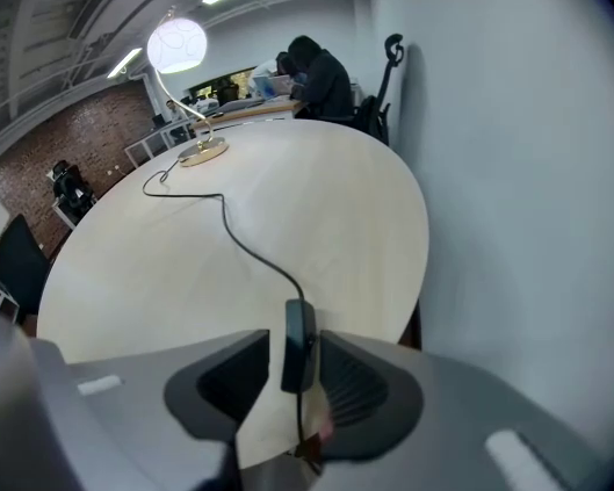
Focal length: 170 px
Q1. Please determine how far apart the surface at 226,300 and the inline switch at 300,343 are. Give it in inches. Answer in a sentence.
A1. Going straight from the surface at 226,300 to the inline switch at 300,343 covers 3 in.

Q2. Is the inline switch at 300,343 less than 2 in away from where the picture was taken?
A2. no

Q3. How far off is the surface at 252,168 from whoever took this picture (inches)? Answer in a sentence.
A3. The depth of the surface at 252,168 is 13 in.

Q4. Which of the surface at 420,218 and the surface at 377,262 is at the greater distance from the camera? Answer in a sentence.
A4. Ranking the surface at 420,218 and the surface at 377,262 by depth, the farther comes out as the surface at 420,218.

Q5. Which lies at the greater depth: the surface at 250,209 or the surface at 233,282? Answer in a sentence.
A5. Depth comparison of the surface at 250,209 and the surface at 233,282: the farther is the surface at 250,209.

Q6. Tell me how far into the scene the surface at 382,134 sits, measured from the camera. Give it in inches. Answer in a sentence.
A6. The surface at 382,134 sits 42 in from the camera.

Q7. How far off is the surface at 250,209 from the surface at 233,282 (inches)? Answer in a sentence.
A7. From the surface at 233,282 to the surface at 250,209 it is 5 in.

